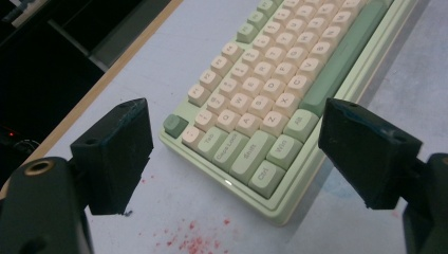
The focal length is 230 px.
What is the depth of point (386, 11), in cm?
19.1
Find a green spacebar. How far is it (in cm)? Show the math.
Location: (323, 88)
Edge pixels: (335, 51), (353, 62)
Apparent span = sqrt((353 - 335)**2 + (62 - 51)**2) = 21 px
Actual span ~ 1.6 cm
Depth = focal length * actual span / apparent span = 230 * 1.6 / 21 = 17.5 cm
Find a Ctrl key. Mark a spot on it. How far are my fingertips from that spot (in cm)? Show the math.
Where the fingertips would meet: pixel (234, 117), depth ~ 10.8 cm
Ctrl key: pixel (269, 173), depth ~ 15.5 cm
Forward = object depth - fingertip depth = 15.5 - 10.8 = 4.7 cm
Right of the fingertips ~ 2.6 cm
Down from the fingertips ~ 3.5 cm
Total distance = sqrt(forward**2 + right**2 + down**2) = sqrt(4.7**2 + 2.6**2 + 3.5**2) = 6.4 cm
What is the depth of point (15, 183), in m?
0.060
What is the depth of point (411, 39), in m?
0.191
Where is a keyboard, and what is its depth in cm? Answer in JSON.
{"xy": [302, 55], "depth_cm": 19.7}
